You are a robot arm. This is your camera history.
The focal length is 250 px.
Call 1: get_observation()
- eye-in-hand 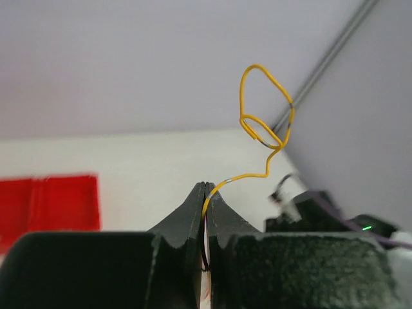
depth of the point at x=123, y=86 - 0.663 metres
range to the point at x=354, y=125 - 0.813 metres
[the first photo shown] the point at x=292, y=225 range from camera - 0.522 metres
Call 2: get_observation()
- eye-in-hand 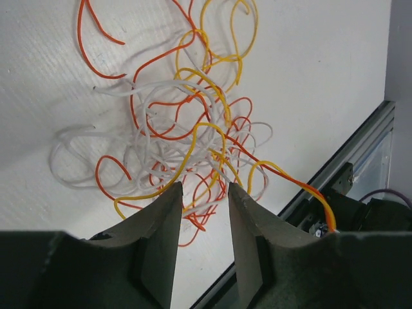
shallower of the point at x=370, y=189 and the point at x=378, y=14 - The point at x=378, y=14
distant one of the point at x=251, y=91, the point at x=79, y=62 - The point at x=251, y=91
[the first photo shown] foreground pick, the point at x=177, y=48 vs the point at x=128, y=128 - The point at x=177, y=48
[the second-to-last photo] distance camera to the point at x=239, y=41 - 0.690 metres
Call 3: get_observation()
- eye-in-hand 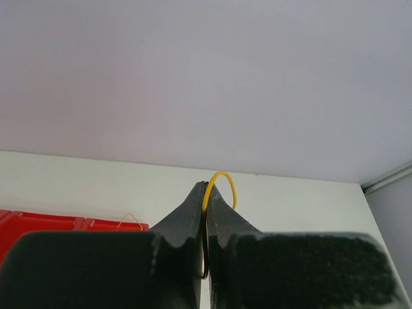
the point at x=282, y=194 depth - 0.713 metres
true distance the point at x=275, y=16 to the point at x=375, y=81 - 0.246 metres
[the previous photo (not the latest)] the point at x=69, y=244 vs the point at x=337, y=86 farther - The point at x=337, y=86
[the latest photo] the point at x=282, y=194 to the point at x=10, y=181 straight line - 0.645 metres
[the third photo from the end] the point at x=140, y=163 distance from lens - 0.755 metres
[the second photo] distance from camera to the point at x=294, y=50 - 0.304 metres
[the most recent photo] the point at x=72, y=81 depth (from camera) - 0.391 metres
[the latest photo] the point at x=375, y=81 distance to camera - 0.446 metres
